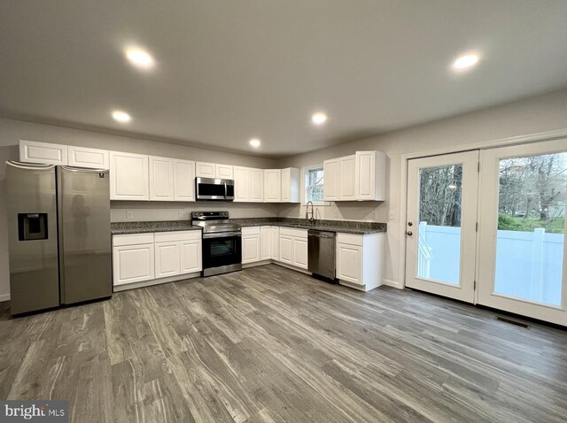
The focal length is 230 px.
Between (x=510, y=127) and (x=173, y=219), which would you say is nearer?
(x=510, y=127)

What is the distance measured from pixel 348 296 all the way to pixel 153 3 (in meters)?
3.71

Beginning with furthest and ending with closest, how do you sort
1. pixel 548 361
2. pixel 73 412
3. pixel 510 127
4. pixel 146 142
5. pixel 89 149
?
1. pixel 146 142
2. pixel 89 149
3. pixel 510 127
4. pixel 548 361
5. pixel 73 412

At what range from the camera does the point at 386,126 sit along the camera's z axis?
364 cm

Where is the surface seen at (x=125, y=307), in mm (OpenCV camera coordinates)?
(-2091, 1271, 3098)

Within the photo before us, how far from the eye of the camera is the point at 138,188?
13.1 feet

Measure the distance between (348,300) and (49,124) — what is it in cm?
510

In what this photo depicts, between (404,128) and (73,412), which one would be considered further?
(404,128)

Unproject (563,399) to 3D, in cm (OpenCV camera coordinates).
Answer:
(193, 130, 162)

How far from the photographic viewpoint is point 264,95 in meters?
2.62

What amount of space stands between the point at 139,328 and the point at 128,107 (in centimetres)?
263

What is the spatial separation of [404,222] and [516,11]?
8.94ft

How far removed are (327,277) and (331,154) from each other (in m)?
2.45

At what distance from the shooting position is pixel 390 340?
2.33 meters

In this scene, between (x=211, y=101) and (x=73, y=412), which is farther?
(x=211, y=101)

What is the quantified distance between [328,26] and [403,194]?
111 inches

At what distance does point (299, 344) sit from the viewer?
2.26m

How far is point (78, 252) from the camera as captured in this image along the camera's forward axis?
125 inches

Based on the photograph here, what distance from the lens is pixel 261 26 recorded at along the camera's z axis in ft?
5.32

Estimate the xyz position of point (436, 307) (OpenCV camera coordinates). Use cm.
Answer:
(201, 126, 308)

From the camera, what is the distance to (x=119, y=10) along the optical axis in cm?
148

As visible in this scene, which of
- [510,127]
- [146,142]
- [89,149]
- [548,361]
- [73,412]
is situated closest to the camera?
[73,412]

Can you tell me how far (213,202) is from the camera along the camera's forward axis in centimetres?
508
